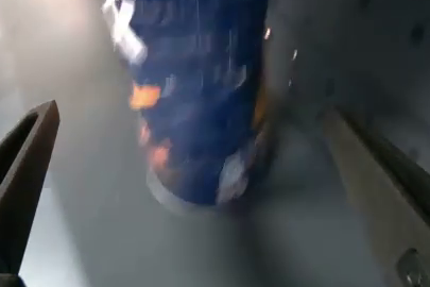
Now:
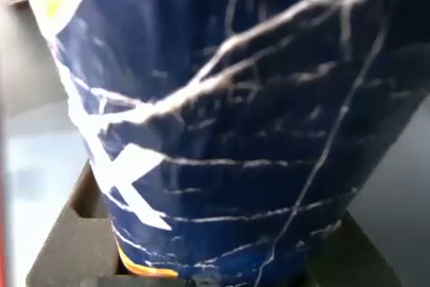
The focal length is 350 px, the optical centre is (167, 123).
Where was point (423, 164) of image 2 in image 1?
[289, 172]
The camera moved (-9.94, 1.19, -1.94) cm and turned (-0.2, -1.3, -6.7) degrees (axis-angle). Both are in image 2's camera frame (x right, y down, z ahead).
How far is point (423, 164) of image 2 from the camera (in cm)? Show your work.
In image 1: (289, 172)
Lens distortion: small
Corrected for the turn = (289, 172) rotated by (0.2, 1.3, 6.7) degrees = (291, 186)
Disparity in x = 291 - 423 = -132 px
Pixels from centre = 291 - 167 = 124 px
Depth = (focal length * move right - pixels from centre * move ahead) / disparity = (350 * (-9.94) - 124 * (-1.94)) / (-132) = (-3479 - (-240.56)) / (-132) = -3238.44 / (-132) = 24.5 cm
